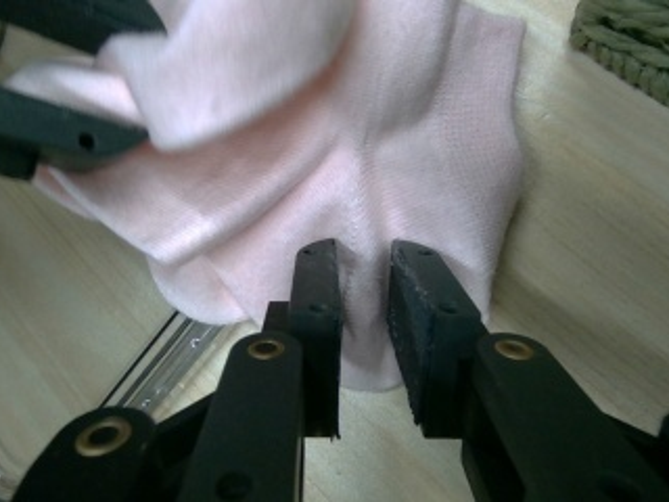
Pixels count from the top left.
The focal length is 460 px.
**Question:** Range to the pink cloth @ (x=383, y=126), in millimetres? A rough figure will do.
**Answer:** 92

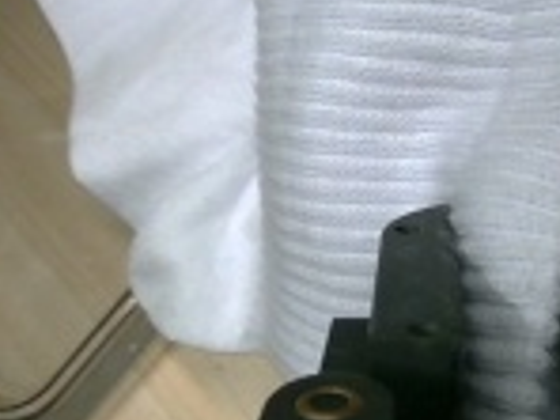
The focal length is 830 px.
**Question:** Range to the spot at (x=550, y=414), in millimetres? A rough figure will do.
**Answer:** 87

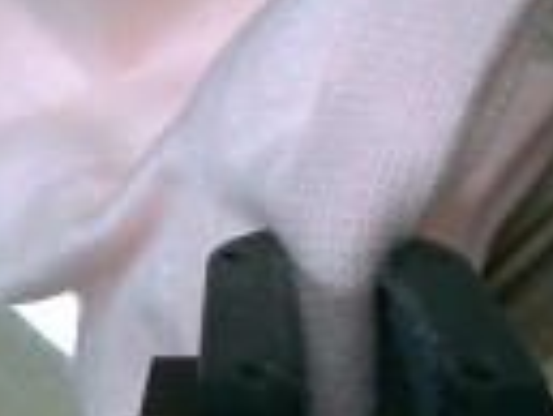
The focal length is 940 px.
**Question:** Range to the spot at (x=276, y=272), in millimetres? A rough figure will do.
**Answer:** 92

